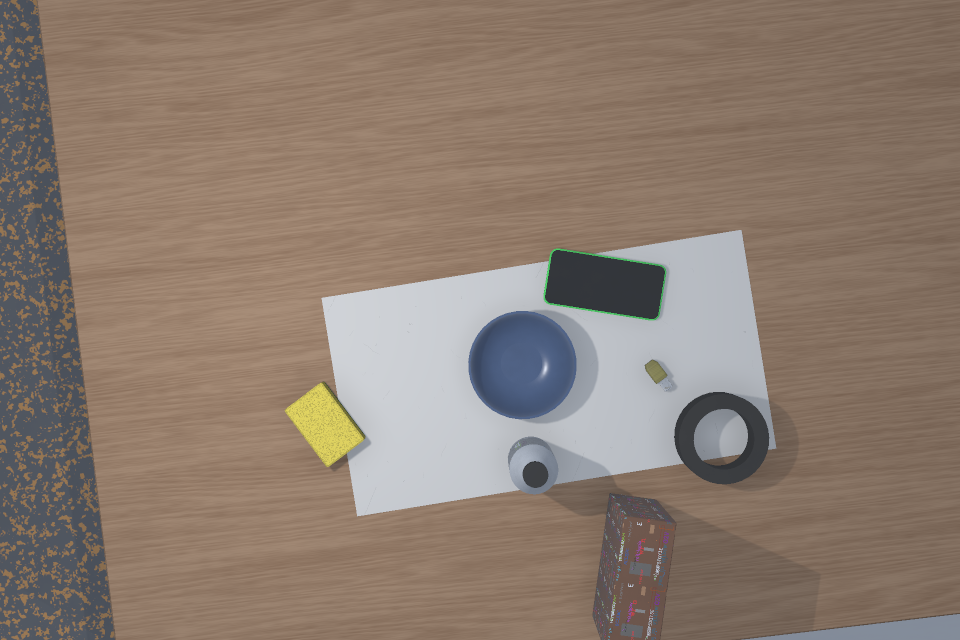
The bowl @ (522, 365) is at a depth of 2.03m.
The roll of tape @ (752, 447) is at a depth of 1.99m.
The phone @ (604, 284) is at a depth of 2.02m.
The box @ (633, 569) is at a depth of 1.82m.
For the phone @ (604, 284), the width is 0.07m.
A ruler laid along the phone @ (604, 284) would read about 0.15m.
To grasp the roll of tape @ (752, 447), the gripper must open about 0.12m.
The bowl @ (522, 365) has a width of 0.14m.
